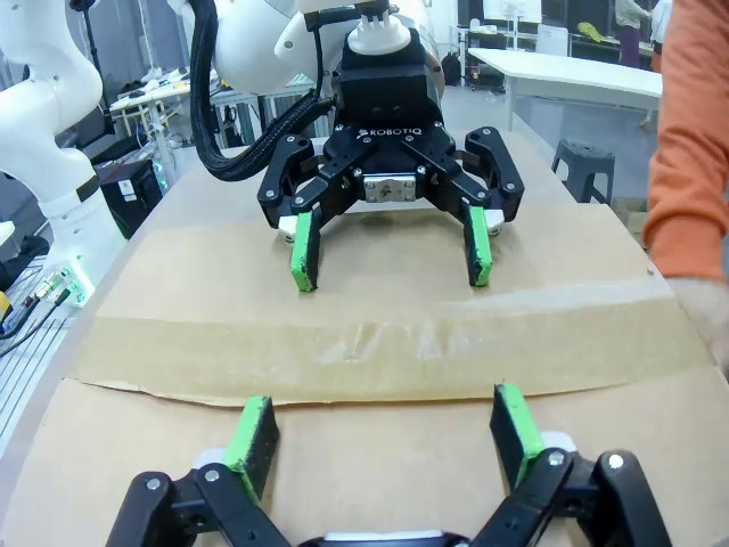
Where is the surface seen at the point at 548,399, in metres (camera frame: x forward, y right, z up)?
(0.152, 0.074, -0.048)

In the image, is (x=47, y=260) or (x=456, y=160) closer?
(x=456, y=160)

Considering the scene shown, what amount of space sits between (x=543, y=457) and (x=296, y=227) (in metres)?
0.162

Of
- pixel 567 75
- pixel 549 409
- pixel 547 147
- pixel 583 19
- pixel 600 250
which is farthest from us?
pixel 583 19

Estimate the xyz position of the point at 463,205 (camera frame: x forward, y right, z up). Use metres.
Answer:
(0.217, 0.053, 0.041)

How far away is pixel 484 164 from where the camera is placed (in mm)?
232

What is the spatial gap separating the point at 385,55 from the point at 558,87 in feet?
4.191

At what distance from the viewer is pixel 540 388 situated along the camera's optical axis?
0.157 m

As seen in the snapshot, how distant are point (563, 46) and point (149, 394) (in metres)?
4.879

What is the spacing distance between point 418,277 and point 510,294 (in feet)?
0.160

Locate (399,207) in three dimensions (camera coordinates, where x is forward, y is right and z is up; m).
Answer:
(0.271, 0.023, 0.049)

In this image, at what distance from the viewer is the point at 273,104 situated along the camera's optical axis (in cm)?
183.7

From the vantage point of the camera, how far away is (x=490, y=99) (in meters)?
3.743

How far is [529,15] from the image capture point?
358.4 centimetres

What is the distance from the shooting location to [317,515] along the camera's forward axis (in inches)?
4.90

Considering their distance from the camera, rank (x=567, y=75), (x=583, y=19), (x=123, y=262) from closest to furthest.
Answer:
1. (x=123, y=262)
2. (x=567, y=75)
3. (x=583, y=19)

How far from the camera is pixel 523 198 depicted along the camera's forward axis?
48.3cm

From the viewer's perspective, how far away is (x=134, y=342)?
0.625 ft

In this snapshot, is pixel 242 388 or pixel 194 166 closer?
pixel 242 388

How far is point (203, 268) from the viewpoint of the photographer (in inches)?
9.25

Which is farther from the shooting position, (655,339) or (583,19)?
(583,19)

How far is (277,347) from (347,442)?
0.060 metres

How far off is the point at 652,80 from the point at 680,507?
1892 millimetres
